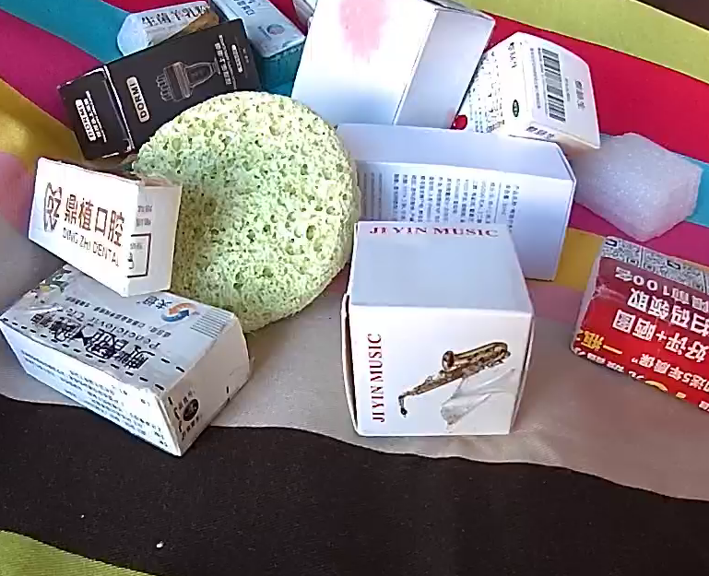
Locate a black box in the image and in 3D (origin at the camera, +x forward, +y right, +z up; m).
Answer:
[158, 88], at (0.252, -0.091, 0.100)

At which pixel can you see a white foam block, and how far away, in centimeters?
[637, 184], 22.3 centimeters

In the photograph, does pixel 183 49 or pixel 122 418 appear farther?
pixel 183 49

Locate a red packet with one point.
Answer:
(674, 327)

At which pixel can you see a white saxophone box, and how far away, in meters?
[436,336], 0.121 meters

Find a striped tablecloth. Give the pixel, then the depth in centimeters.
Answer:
(282, 511), 12.3 centimeters

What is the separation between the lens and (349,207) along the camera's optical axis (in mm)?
165

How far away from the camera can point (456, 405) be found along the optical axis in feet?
0.43

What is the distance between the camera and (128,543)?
0.378 feet

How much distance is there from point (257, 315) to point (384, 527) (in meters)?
0.07

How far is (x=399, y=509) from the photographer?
12.2 centimetres

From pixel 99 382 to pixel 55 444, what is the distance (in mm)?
25

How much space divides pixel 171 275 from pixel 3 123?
0.14 metres

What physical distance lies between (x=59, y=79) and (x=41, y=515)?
0.23m

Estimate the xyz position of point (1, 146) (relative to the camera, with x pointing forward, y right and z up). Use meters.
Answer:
(0.207, -0.147, 0.070)

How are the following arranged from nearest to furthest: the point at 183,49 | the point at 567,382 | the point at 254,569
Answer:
the point at 254,569 → the point at 567,382 → the point at 183,49

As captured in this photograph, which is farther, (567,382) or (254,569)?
(567,382)

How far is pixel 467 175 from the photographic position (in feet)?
0.57

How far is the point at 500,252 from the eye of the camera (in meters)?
0.14

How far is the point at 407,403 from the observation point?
13.0 cm

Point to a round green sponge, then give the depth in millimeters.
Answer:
[254,203], 166 millimeters

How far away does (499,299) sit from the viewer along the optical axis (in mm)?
121

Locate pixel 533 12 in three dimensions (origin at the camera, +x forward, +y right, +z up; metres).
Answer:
(0.304, 0.102, 0.171)
